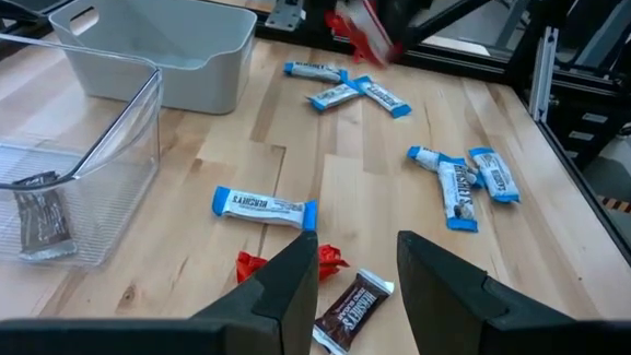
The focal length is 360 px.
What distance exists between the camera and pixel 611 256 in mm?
346

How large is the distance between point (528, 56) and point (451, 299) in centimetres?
64.4

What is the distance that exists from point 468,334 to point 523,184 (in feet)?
1.359

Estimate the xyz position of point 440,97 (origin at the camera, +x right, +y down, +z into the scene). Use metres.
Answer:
(0.193, -0.123, 0.542)

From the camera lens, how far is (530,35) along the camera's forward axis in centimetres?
55.9

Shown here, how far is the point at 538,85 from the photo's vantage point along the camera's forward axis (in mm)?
546

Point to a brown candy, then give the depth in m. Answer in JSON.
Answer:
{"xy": [350, 305], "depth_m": 0.258}

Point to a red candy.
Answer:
[252,269]

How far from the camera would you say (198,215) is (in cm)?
31.0

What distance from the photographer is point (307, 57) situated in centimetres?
57.4

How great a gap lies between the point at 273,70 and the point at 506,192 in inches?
13.89

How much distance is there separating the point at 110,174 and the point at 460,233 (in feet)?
0.993

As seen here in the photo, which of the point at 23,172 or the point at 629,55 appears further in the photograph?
the point at 629,55

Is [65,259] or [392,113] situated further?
[392,113]

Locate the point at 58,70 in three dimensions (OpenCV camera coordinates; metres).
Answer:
(-0.315, -0.131, 0.443)

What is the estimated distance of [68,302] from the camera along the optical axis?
24.1 centimetres

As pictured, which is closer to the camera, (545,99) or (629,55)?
(545,99)

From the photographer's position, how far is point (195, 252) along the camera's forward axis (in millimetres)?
283

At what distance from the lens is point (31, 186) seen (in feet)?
0.603
